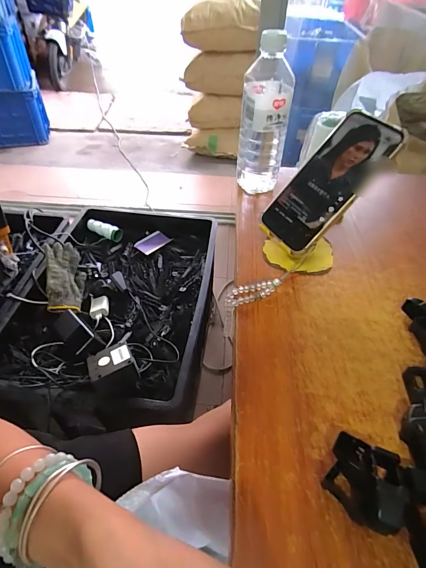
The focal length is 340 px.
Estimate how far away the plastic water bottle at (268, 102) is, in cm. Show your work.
Edges: (275, 29), (257, 193)
Real size across the view ≈ 24.3 cm
Size in pixels = sqrt((275 - 257)^2 + (193 - 29)^2) = 165 px
Distance from the camera = focal length * real size / size in pixels = 340 * 24.3 / 165 = 50.1 cm
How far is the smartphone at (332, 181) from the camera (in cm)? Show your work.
Edges: (382, 121), (279, 240)
Real size across the view ≈ 18.2 cm
Size in pixels = sqrt((382 - 279)^2 + (240 - 121)^2) = 157 px
Distance from the camera = focal length * real size / size in pixels = 340 * 18.2 / 157 = 39.4 cm
